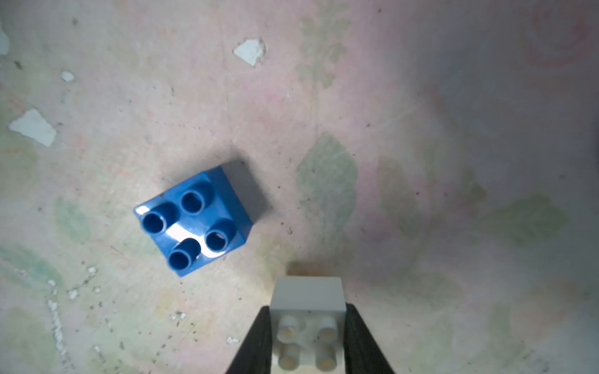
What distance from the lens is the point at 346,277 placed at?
11.8 cm

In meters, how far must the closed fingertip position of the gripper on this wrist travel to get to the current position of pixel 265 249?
0.033

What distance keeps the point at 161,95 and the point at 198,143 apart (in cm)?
2.3

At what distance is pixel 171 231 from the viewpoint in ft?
0.278

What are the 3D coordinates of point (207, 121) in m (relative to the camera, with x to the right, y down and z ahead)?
(-0.042, -0.030, 0.095)

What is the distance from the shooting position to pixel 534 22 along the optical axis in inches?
3.89

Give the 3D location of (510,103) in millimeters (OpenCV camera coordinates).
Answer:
(105, -42, 106)

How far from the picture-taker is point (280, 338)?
0.264ft

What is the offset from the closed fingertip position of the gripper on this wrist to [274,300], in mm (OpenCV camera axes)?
(-12, -9, -9)

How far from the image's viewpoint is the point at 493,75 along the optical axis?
0.102 metres

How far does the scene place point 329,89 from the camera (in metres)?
0.097

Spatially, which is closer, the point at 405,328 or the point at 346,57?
the point at 346,57

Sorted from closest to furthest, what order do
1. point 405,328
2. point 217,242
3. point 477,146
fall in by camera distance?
point 217,242, point 477,146, point 405,328

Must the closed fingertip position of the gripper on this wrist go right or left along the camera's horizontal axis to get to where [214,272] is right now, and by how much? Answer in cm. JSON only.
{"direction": "left", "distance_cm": 4.6}

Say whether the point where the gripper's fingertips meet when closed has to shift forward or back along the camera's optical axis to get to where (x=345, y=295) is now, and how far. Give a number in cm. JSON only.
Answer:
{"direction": "forward", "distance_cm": 2.5}

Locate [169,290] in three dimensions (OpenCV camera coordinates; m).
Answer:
(-0.069, 0.048, 0.110)

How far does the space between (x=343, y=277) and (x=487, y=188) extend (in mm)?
90

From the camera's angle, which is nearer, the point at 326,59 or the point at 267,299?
the point at 326,59

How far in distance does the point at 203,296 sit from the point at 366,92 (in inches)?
5.01

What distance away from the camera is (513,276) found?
0.128m

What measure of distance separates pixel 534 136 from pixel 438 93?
60 millimetres

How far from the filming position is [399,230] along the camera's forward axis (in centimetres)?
11.5

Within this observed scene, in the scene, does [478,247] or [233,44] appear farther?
[478,247]

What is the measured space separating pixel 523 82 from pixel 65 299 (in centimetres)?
25.0

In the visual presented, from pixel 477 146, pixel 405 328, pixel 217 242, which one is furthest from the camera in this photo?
pixel 405 328

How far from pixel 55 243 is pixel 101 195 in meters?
0.032

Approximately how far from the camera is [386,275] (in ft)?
0.394
